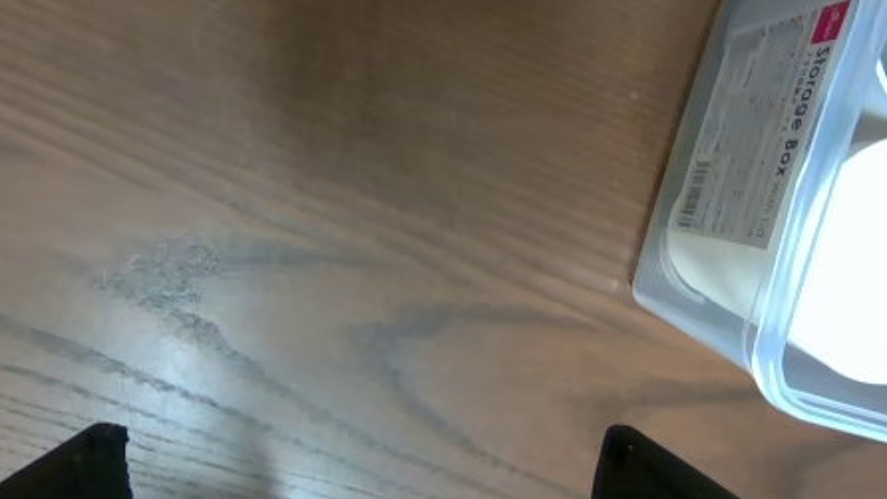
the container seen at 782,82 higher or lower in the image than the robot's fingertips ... higher
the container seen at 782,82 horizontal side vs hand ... right
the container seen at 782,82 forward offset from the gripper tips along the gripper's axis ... 0.132 m
